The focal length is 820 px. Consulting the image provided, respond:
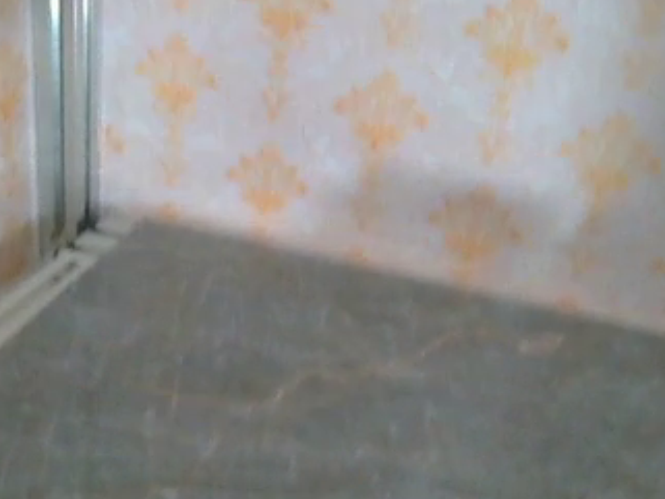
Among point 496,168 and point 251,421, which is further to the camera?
point 496,168

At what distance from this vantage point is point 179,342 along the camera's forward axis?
439 millimetres

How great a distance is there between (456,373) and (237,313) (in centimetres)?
12.8

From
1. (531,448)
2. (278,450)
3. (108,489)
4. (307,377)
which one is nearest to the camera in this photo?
(108,489)

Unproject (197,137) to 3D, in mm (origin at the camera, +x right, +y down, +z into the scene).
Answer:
(-94, -78, 561)

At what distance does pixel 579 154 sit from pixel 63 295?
319 millimetres

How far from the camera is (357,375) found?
435 millimetres

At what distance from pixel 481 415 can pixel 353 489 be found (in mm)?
91

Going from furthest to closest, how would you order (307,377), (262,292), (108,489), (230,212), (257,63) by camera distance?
(230,212) → (257,63) → (262,292) → (307,377) → (108,489)

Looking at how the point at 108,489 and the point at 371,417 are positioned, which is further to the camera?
the point at 371,417

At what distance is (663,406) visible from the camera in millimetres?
444

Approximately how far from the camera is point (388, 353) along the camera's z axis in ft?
1.50

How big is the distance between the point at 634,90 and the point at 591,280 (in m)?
0.12

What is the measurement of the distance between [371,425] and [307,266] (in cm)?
16.0

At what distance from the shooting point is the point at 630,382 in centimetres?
46.3

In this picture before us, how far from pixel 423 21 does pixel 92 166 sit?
260 millimetres

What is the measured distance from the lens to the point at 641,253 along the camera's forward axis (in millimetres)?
515

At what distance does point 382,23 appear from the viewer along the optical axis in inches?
19.70

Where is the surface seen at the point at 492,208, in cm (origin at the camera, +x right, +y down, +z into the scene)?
(10.2, -2.7, 52.8)

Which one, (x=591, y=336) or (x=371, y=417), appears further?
(x=591, y=336)

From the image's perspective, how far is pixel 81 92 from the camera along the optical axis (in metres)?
0.55

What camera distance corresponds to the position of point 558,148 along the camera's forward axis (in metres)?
0.50

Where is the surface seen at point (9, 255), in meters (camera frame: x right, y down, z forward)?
(-0.225, 0.004, 0.555)
